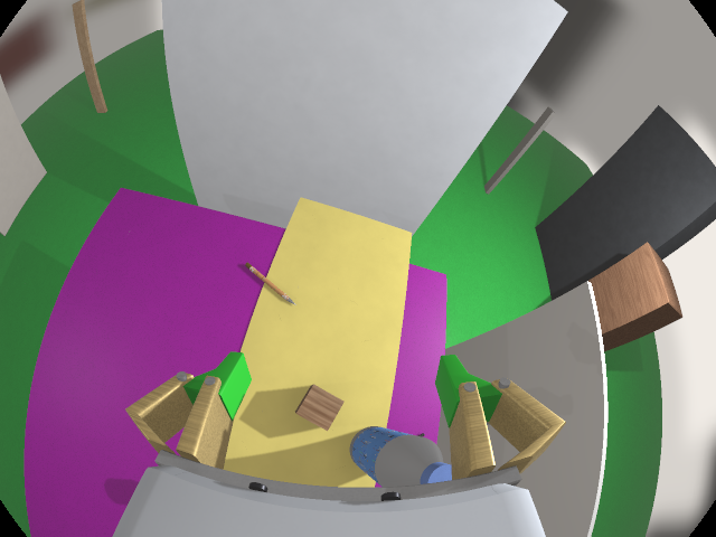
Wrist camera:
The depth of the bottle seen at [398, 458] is nineteen centimetres.
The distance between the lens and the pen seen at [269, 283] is thirty-eight centimetres.
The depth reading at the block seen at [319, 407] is twenty-nine centimetres.
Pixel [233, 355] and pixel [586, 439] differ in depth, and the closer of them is pixel [233, 355].
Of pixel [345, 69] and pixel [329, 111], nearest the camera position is pixel [345, 69].
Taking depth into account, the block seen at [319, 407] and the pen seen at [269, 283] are nineteen centimetres apart.
